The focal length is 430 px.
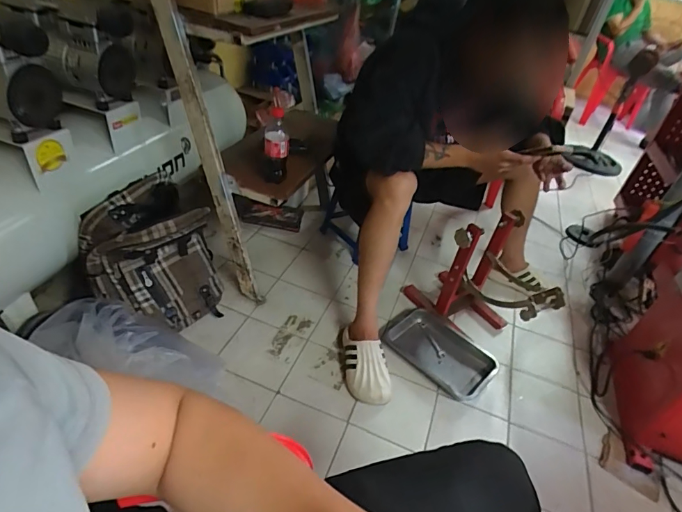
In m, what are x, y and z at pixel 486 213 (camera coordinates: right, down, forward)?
(0.635, -0.184, 1.866)

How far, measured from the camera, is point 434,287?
1485 mm

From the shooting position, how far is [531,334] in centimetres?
136.6

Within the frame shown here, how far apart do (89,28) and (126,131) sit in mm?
261

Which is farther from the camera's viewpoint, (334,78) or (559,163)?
(334,78)

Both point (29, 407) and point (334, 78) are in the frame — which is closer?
point (29, 407)

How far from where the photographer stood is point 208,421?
1.085ft

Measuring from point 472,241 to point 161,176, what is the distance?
0.81 meters

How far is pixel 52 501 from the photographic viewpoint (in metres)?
0.20

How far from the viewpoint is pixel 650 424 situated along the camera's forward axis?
1086 millimetres

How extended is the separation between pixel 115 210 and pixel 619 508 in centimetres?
132.5

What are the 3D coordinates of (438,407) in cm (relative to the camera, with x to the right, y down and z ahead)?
(25.4, 39.6, 111.5)

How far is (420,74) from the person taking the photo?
962 mm

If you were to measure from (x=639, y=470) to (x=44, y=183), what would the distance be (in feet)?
4.96

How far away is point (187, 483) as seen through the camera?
305 mm

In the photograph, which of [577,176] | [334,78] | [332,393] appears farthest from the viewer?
[577,176]

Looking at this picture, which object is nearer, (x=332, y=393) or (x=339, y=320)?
(x=332, y=393)

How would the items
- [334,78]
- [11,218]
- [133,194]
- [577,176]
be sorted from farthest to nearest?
[577,176]
[334,78]
[133,194]
[11,218]

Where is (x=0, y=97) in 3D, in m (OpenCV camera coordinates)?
(-0.603, -0.282, 0.755)

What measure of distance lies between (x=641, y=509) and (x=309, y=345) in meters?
0.88

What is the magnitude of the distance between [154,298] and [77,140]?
40.6 centimetres

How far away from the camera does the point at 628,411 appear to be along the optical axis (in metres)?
1.14

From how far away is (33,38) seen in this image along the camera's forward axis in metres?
0.69
